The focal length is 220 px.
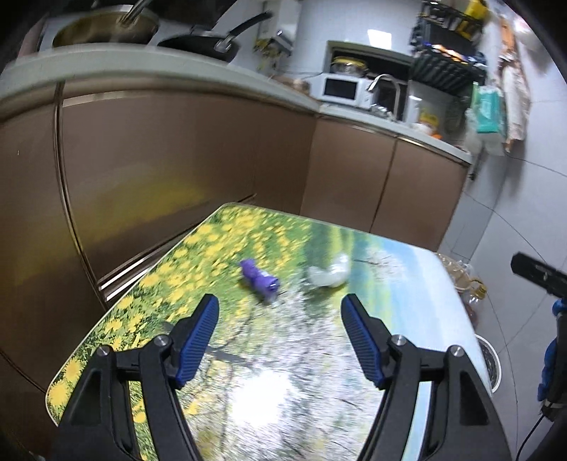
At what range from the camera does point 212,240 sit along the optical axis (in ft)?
1.329

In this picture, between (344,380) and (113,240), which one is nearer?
(344,380)

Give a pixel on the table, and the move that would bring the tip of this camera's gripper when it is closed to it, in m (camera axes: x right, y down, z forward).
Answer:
[418,270], offset (0.306, 0.035, 0.277)

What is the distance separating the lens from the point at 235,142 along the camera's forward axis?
0.530 m

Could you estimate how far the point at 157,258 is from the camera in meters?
0.393

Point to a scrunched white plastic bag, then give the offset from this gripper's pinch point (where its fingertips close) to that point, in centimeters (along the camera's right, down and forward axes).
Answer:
(330,273), offset (7.6, 1.9, 19.4)

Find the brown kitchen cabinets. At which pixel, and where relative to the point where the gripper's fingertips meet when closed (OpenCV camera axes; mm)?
(177, 153), offset (-203, -204, 242)

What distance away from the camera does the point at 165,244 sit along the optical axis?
0.417 meters

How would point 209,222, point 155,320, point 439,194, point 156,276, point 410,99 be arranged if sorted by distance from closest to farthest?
point 155,320, point 156,276, point 209,222, point 439,194, point 410,99

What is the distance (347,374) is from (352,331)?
0.166m

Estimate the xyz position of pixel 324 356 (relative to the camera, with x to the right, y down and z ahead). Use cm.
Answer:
(5.2, 14.0, 22.9)

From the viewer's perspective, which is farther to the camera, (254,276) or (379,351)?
(254,276)

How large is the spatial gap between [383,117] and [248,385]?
169.4 centimetres

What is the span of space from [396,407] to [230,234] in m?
0.418

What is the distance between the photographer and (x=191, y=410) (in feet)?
0.489

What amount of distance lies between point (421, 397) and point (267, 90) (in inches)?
30.17

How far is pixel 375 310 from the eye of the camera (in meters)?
0.301

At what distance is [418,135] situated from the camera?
86.6cm

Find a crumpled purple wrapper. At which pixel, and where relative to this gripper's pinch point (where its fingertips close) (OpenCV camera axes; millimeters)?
(259, 277), offset (-29, 18, 166)

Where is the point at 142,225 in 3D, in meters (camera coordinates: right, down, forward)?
(-0.262, -0.026, 0.353)

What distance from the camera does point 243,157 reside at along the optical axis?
0.599 metres
